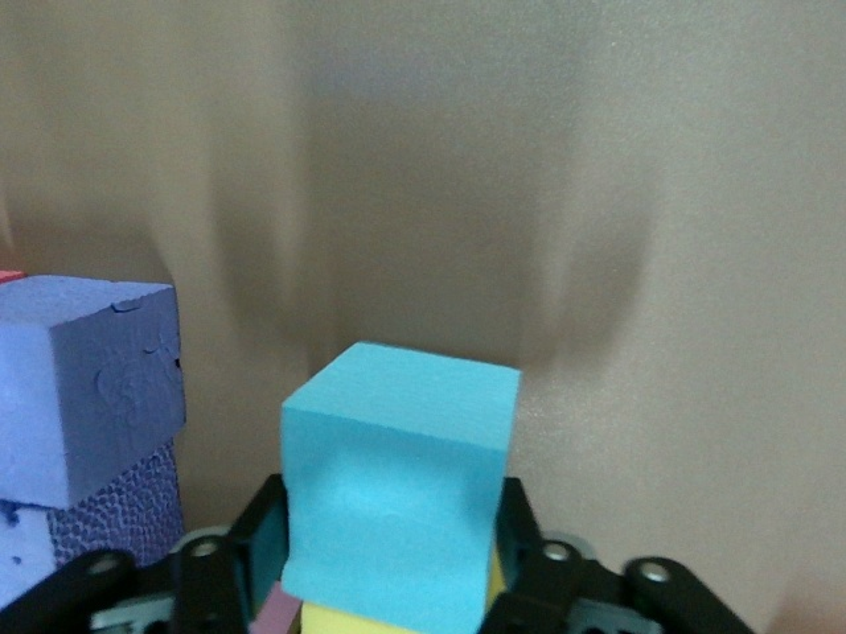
Prompt: The purple block seen at (81, 398) is on the left or the right of the end effector? Answer in JSON.
Response: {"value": "left"}

Prompt: From fingertips to the blue block seen at (397, 488), what's the distance, in cm? Answer in JSON.
Response: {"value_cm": 4.0}

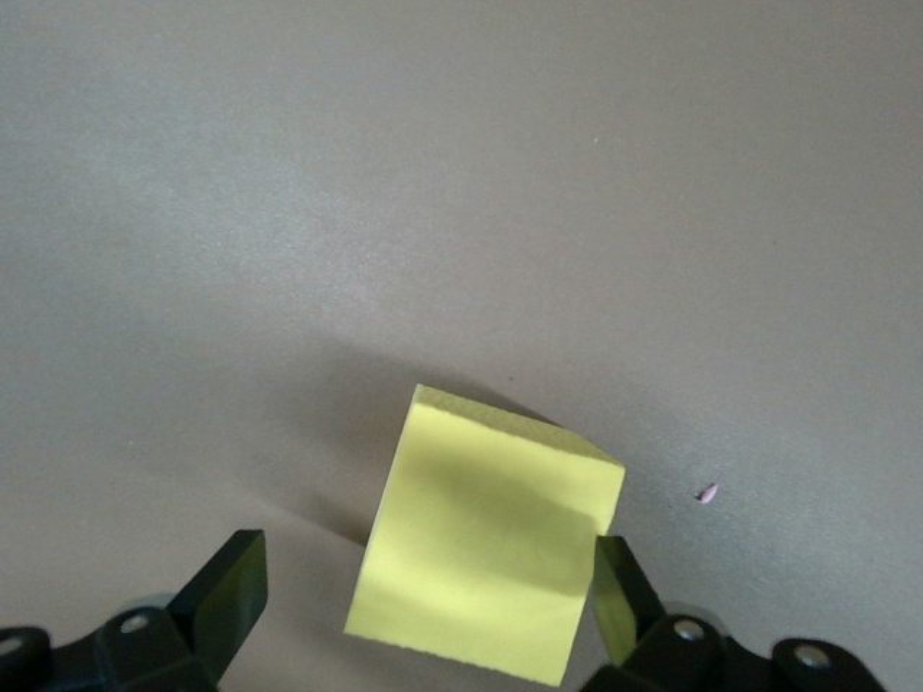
Prompt: The yellow block seen at (488, 555) is on the left or the right of the end effector? Answer in JSON.
Response: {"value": "right"}

